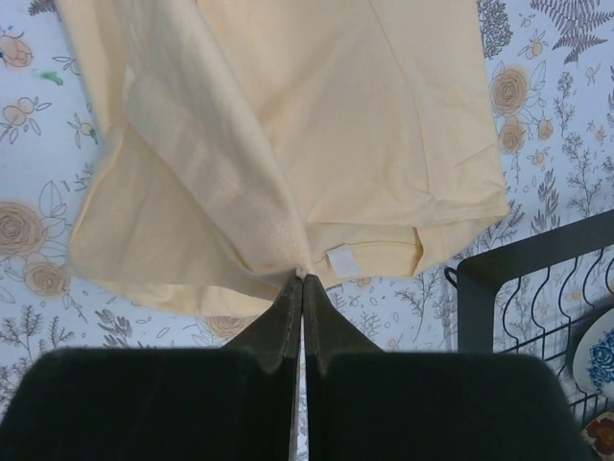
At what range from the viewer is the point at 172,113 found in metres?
0.223

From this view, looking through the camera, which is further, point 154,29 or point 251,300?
point 251,300

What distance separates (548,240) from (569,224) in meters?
0.043

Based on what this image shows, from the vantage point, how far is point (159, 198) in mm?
256

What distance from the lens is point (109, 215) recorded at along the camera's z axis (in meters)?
0.264

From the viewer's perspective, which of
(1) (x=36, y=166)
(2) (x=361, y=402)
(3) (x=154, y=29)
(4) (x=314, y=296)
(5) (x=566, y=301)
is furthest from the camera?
(5) (x=566, y=301)

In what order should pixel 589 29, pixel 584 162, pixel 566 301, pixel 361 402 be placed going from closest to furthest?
pixel 361 402
pixel 589 29
pixel 584 162
pixel 566 301

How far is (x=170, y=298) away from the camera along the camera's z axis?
29.3cm

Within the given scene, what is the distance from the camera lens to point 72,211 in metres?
0.268

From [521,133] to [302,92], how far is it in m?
0.215

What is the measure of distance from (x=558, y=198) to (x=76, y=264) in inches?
17.40

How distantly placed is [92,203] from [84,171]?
0.024 metres

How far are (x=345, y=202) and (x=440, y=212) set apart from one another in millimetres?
91

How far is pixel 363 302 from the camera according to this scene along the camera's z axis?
0.353 m

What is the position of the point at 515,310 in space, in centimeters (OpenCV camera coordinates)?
(22.6, 8.2, 40.6)

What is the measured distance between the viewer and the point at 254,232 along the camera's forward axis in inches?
7.22

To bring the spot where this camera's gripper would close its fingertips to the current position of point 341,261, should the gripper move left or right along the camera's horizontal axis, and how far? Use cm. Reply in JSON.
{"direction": "right", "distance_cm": 2.9}

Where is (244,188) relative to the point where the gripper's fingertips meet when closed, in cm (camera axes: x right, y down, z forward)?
(-3.1, -4.3, 4.5)

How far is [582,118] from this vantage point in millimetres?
362

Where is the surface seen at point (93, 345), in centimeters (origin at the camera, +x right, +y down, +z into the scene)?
(-17.1, 8.8, 29.8)

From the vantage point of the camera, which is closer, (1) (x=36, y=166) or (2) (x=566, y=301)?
(1) (x=36, y=166)

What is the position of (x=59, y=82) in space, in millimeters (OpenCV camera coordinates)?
(-162, -100, 245)

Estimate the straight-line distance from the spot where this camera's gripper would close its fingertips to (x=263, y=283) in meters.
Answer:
0.035

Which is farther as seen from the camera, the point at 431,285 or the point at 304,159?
the point at 431,285

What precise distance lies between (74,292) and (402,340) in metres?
0.295

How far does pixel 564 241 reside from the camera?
33.2 cm

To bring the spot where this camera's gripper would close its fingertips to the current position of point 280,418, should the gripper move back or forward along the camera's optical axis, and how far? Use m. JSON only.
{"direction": "back", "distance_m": 0.094}
